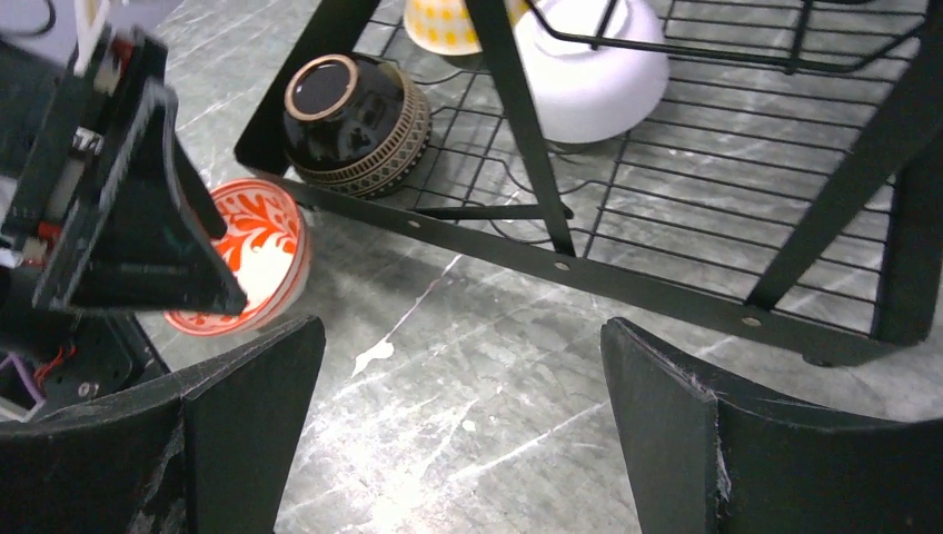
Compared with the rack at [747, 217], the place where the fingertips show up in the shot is lower.
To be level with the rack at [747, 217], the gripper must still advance 5.3 in.
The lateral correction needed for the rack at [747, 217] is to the right.
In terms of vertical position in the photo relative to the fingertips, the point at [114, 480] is further down.
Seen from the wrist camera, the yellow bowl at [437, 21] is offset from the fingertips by 1.1 in left.
